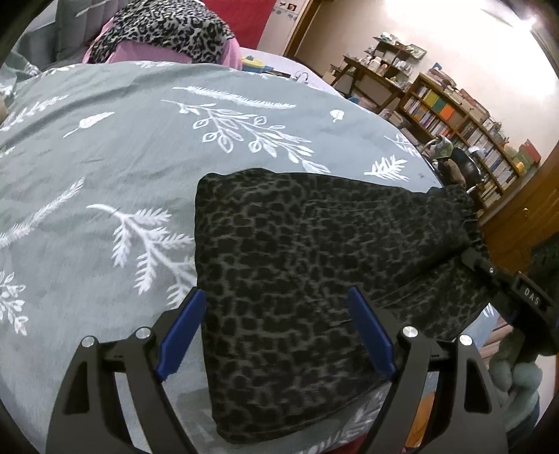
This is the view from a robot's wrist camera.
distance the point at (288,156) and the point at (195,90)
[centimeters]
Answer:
29.0cm
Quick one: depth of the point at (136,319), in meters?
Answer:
0.141m
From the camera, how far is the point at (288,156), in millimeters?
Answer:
360mm
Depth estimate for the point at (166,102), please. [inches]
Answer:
13.2in
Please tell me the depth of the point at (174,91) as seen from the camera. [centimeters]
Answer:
36.6cm
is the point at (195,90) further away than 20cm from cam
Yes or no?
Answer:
yes
